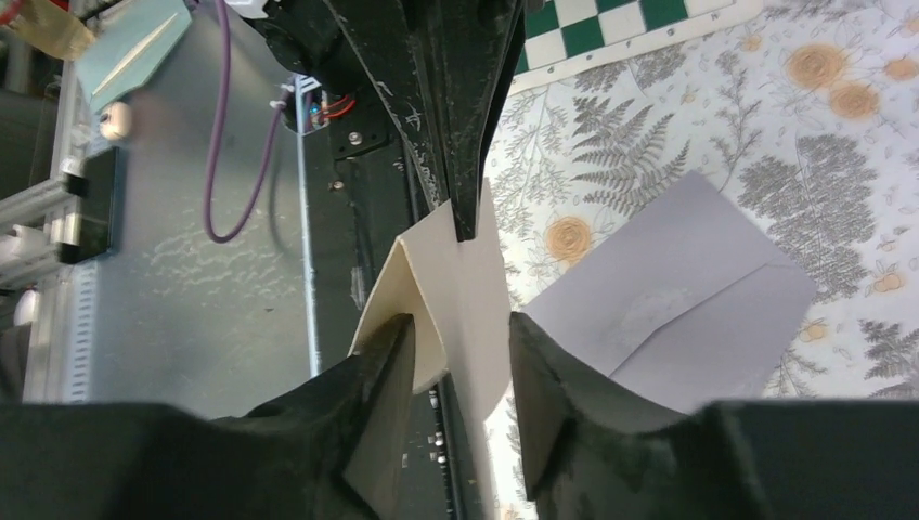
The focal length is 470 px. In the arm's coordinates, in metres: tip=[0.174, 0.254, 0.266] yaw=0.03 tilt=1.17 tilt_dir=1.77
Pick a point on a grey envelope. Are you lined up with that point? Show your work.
Grey envelope: at (674, 309)
Going straight down, the gripper lands at: (461, 322)
Offset right in the image ≈ 0.077 m
Offset up in the image ≈ 0.041 m
Image right, in the arm's axes = (cos(yaw), sin(yaw)) = (cos(0.03), sin(0.03)) = (1.000, 0.030)
Image up, in the arm's axes = (-sin(yaw), cos(yaw)) = (-0.030, 1.000)
Move = offset right · image right + offset up · image up = 0.077 · (1.000, 0.030) + 0.041 · (-0.030, 1.000) = (0.076, 0.043) m
Goal = tip + move = (0.174, 0.254) + (0.076, 0.043) = (0.250, 0.297) m
Length of the move = √(0.076² + 0.043²) = 0.087 m
Lined up (within 0.02 m)? 0.087 ≥ 0.02, so no
